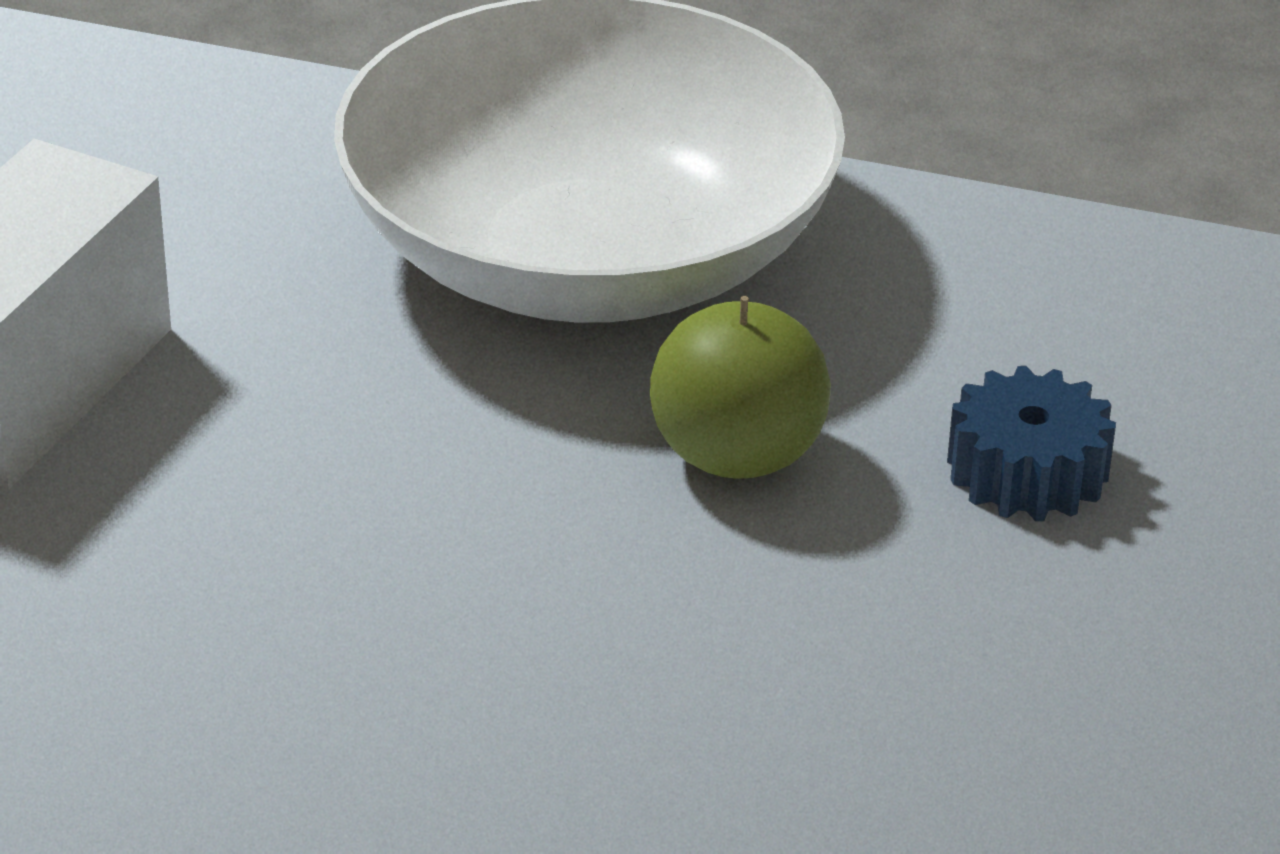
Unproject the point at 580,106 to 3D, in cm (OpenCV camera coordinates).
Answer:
(-2.3, -12.2, 127.3)

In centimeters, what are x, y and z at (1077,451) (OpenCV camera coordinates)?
(14.4, 0.8, 110.4)

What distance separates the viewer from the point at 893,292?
121.2cm

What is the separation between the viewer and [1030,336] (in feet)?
3.91

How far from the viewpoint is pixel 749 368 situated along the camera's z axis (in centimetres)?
109.1

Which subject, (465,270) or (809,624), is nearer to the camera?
(809,624)

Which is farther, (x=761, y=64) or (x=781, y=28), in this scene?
(x=781, y=28)

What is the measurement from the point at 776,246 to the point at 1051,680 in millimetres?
196

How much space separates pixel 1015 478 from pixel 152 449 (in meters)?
0.29

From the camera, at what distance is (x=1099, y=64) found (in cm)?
248.6

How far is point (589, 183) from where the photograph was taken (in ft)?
4.12

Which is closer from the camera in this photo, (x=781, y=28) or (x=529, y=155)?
(x=529, y=155)

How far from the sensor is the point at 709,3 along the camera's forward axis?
254.4 centimetres

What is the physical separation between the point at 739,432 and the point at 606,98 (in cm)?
22.5

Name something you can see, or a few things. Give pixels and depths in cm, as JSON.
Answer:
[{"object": "bowl", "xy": [589, 154], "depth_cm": 126.7}]

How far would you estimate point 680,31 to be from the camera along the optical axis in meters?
1.27

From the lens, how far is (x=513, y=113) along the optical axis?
1.27 metres

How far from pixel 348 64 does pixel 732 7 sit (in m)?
0.30
